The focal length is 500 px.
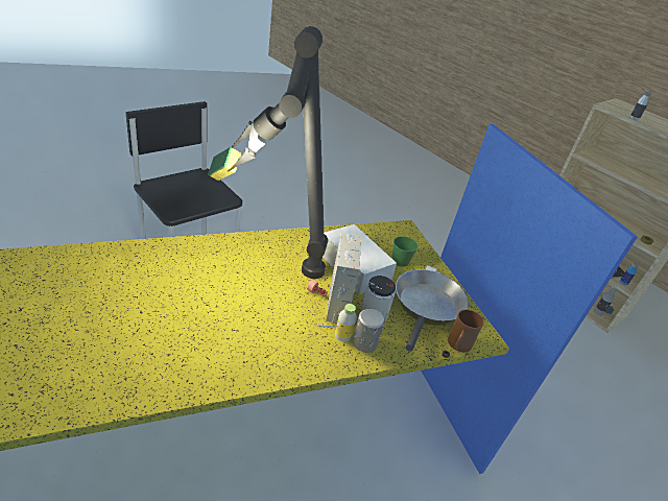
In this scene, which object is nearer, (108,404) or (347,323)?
(108,404)

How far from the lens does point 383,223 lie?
6.441 ft

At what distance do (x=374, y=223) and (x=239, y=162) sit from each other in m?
0.718

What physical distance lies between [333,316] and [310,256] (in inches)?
8.70

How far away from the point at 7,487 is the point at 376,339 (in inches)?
57.77

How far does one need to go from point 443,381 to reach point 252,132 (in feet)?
4.967

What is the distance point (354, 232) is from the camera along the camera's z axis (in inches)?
68.04

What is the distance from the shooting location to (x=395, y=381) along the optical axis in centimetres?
241.9

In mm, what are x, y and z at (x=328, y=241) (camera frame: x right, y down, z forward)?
(-19, -30, 1678)

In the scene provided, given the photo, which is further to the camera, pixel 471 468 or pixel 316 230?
pixel 471 468

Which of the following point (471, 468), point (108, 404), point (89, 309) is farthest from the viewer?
point (471, 468)

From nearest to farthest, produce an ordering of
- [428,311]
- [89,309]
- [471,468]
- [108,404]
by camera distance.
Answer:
[108,404] → [89,309] → [428,311] → [471,468]

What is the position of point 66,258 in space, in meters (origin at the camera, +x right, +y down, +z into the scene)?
(-0.827, 0.024, 1.533)

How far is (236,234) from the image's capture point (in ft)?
5.780

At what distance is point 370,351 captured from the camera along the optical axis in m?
1.412

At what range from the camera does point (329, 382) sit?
1.321 meters

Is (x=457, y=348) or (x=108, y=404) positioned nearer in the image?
(x=108, y=404)

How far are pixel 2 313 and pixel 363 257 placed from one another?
3.408 feet

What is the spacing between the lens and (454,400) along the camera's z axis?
223.2 centimetres

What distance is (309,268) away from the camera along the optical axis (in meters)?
1.619

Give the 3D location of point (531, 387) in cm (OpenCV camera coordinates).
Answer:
(70.2, 48.7, 176.0)

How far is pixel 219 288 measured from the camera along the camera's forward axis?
1532 millimetres

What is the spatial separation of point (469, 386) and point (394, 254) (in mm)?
771
